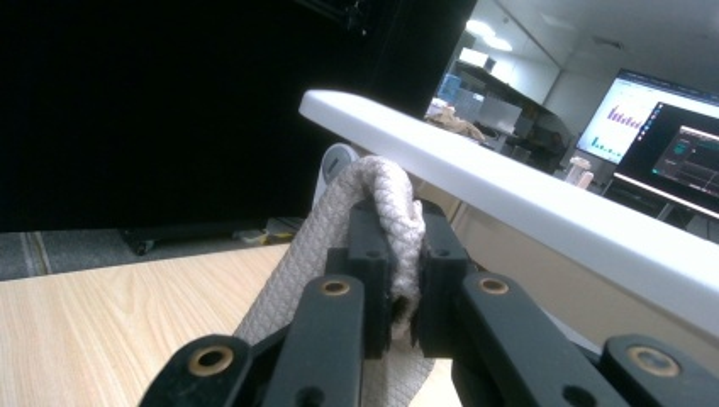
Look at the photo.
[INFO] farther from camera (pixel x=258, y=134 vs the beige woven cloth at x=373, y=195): Pixel x=258, y=134
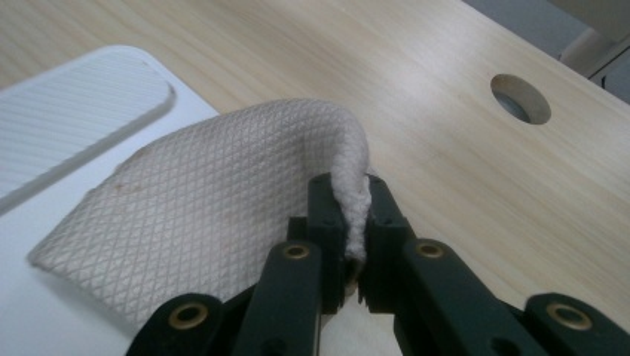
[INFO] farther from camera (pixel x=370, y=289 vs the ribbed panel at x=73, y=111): The ribbed panel at x=73, y=111
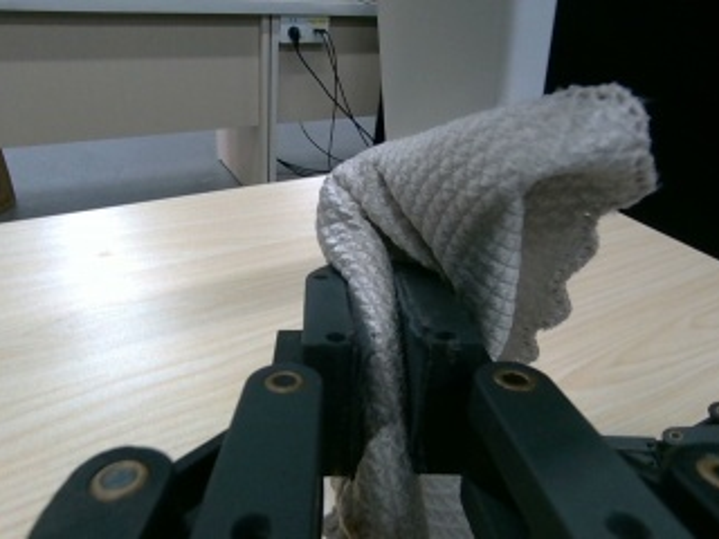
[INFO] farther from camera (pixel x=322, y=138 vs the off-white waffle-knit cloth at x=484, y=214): Pixel x=322, y=138
